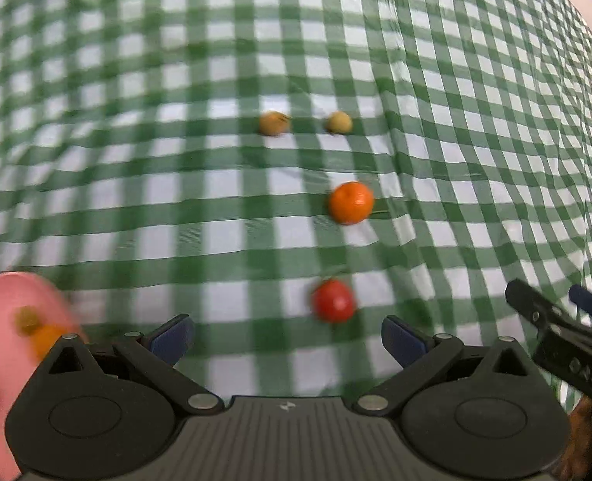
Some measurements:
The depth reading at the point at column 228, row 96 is 312 mm.
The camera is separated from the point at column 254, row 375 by 187 mm.
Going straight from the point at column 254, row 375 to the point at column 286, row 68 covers 335 mm.
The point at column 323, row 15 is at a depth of 306 mm.
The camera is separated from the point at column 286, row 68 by 313 mm.
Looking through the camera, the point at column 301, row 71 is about 317 mm away.
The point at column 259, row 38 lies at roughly 300 mm from the camera.
